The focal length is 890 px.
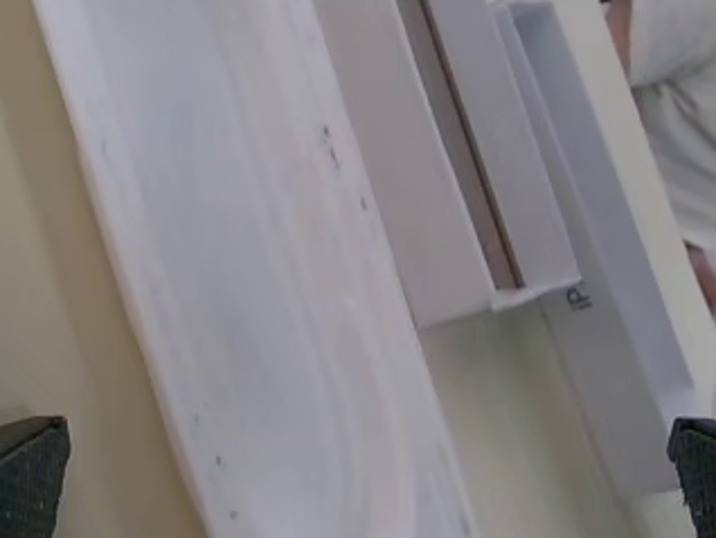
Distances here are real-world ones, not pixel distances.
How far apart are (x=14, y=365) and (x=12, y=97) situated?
0.133 feet

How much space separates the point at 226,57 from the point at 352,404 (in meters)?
0.07

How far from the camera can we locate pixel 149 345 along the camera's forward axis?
0.12 meters

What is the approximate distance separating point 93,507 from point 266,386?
0.05 m

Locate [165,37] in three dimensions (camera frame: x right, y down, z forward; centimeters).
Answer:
(-3.4, -4.0, 15.7)

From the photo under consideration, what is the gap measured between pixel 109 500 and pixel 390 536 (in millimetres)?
69

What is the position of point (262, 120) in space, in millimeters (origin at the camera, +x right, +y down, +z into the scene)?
(-19, -29, 176)

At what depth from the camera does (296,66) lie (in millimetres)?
191

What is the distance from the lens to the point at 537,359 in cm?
32.0

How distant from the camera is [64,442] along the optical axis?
0.09m

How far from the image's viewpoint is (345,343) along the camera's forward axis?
6.93 inches

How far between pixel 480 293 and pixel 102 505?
0.412 feet

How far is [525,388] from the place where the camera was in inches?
11.74

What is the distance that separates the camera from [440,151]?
21.9 centimetres

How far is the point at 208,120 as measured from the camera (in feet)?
0.53

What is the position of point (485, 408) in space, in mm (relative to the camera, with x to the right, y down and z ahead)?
(37, 41, 260)

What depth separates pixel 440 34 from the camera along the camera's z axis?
294mm
